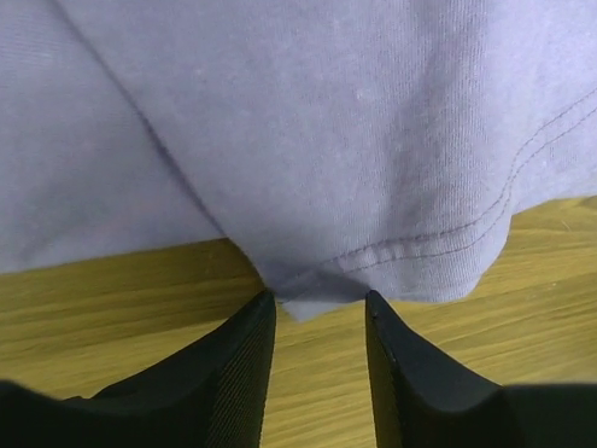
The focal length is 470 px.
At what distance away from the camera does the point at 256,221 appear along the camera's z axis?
0.121 meters

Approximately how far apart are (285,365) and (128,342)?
0.192ft

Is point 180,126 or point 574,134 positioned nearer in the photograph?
point 180,126

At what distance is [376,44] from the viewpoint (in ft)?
0.330

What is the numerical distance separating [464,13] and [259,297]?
89 mm

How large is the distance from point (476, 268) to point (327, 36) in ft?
0.254

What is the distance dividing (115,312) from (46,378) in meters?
0.030

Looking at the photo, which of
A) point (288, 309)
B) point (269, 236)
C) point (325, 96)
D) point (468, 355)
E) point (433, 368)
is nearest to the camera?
point (433, 368)

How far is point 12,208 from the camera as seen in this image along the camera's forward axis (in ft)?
0.331

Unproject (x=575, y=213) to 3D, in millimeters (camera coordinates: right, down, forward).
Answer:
(113, -4, 183)

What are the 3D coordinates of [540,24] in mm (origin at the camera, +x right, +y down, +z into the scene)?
(59, -48, 110)

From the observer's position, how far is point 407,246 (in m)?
0.131

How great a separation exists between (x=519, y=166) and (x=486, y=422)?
11.5cm

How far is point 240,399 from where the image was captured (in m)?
0.092

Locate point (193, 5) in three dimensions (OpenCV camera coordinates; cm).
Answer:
(-1.9, -3.9, 8.8)

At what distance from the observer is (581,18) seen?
0.381 ft

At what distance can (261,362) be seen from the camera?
0.116m

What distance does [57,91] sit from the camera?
0.296 feet

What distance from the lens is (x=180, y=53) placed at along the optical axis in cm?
9.2

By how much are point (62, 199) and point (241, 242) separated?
0.043 metres

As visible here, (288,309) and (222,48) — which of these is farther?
(288,309)

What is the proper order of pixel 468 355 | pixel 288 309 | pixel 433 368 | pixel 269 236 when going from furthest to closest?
pixel 468 355, pixel 288 309, pixel 269 236, pixel 433 368

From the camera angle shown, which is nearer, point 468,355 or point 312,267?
point 312,267
